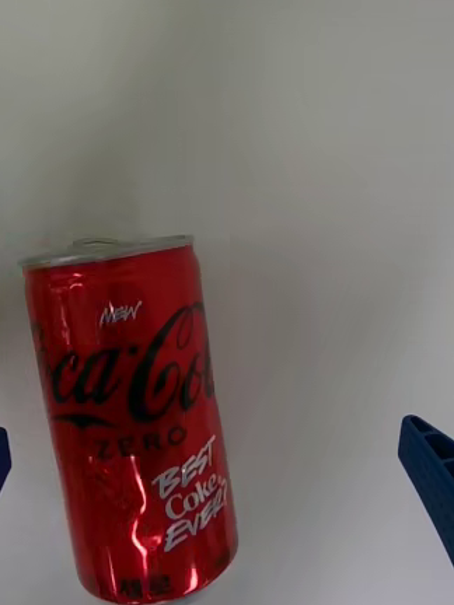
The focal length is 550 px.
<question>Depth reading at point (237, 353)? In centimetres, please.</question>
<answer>21.1 centimeters</answer>
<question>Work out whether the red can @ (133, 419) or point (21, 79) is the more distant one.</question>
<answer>Point (21, 79)</answer>
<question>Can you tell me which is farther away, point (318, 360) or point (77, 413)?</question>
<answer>Point (318, 360)</answer>
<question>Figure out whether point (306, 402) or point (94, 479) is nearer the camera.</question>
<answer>Point (94, 479)</answer>
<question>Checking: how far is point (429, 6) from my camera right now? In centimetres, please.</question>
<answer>21.8 centimeters</answer>
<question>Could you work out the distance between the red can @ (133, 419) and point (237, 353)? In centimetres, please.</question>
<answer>7.1 centimeters</answer>
